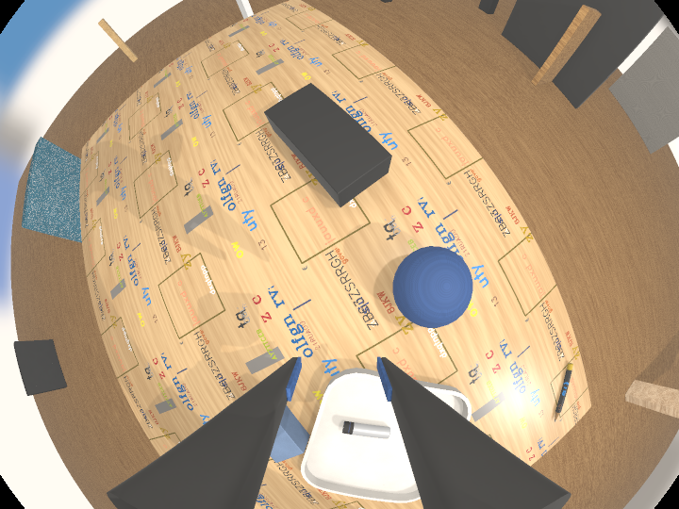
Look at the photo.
<question>How far do I shift left or right to line up with the box located at (329, 142)? Give it in metres.</question>
<answer>0.010 m to the left.</answer>
<question>How far do I shift left or right to line up with the battery located at (366, 430)? Give it in metres.</question>
<answer>0.028 m to the right.</answer>
<question>How far do I shift left or right to line up with the tray located at (365, 455)? Give it in metres.</question>
<answer>0.030 m to the right.</answer>
<question>How far do I shift left or right to line up with the box located at (289, 438)? Give it in metres.</question>
<answer>0.049 m to the left.</answer>
<question>How far do I shift left or right to line up with the ball located at (433, 287)? Give it in metres.</question>
<answer>0.071 m to the right.</answer>
<question>How far do I shift left or right to line up with the pencil located at (564, 389)? Give it in metres.</question>
<answer>0.302 m to the right.</answer>
<question>Operator check: the point at (404, 269) left or right of TCP?</question>
<answer>Right.</answer>
<question>fingertips to the point at (371, 369) under 0.2 m?</question>
<answer>Yes.</answer>
